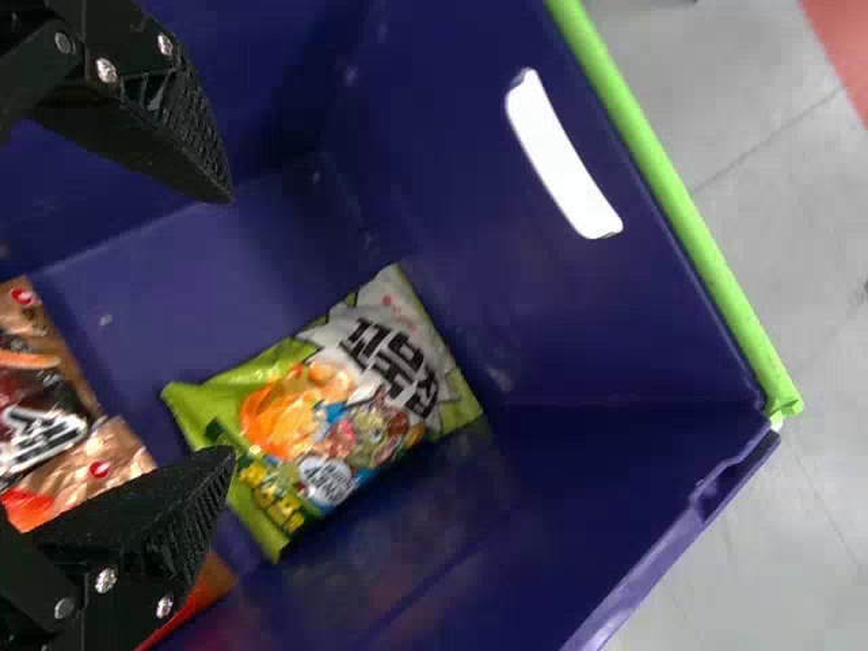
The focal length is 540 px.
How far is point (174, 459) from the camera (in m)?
0.441
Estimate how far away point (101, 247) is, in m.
0.441
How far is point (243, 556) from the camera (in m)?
0.449
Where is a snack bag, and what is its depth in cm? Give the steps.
Position in the image: (318, 414)
Endpoints: (285, 340), (369, 481)
Span in the image = sqrt((369 - 285)^2 + (481 - 340)^2) = 164 px
Real span ≈ 14.3 cm
Distance = focal length * real span / span in the image = 540 * 14.3 / 164 = 47.1 cm
